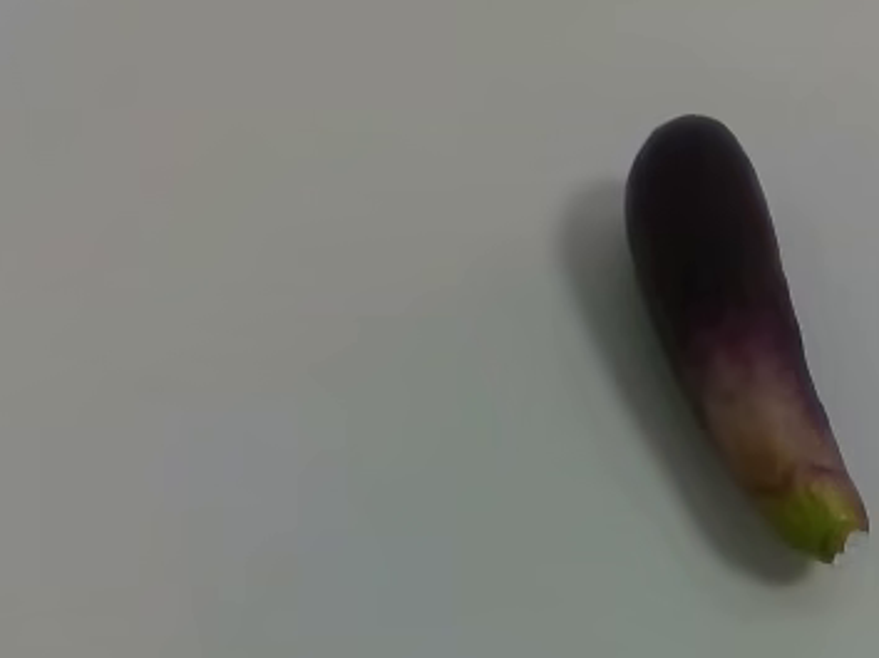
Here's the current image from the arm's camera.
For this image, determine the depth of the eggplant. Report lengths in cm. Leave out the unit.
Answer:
41.6
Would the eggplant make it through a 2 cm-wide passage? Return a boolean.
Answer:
False
